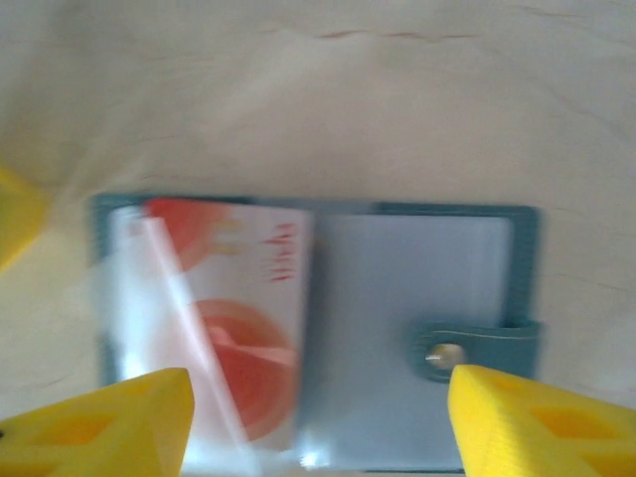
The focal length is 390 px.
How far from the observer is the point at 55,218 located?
0.470 feet

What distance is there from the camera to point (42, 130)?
139mm

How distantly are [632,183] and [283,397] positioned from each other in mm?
143

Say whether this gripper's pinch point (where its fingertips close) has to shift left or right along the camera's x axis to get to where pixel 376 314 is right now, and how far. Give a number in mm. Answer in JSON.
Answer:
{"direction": "right", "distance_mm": 22}

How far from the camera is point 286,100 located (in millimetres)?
135

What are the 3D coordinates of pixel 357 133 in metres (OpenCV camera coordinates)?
(0.015, -0.037, 0.136)

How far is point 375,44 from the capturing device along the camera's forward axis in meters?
0.131

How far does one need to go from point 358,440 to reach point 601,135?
5.62 inches

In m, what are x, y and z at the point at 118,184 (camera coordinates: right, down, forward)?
(-0.071, -0.020, 0.141)

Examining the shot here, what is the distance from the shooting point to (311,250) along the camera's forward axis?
142 millimetres

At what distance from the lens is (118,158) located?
5.49 inches

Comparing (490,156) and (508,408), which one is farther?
(490,156)

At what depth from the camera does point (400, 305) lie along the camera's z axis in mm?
144

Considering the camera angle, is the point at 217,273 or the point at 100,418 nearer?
the point at 100,418

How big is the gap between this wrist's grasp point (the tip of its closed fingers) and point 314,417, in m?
0.069

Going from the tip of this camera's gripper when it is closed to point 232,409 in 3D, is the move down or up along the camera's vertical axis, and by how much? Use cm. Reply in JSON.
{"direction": "down", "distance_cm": 2.5}

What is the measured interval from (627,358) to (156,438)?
164mm

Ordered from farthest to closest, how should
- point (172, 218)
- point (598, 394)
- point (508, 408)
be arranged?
point (598, 394), point (172, 218), point (508, 408)

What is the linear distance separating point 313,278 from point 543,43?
4.41 inches

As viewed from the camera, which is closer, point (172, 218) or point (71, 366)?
point (172, 218)

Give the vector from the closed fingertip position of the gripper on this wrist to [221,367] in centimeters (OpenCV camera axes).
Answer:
(-3.3, 0.9, 4.2)

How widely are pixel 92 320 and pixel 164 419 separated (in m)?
0.089

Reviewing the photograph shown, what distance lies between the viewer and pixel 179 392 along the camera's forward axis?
3.42 inches

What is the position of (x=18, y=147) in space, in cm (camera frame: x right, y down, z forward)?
(-10.7, -3.3, 14.0)

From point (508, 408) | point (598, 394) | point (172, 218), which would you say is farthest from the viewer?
point (598, 394)

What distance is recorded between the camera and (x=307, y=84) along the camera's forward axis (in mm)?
134

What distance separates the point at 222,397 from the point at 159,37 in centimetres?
12.6
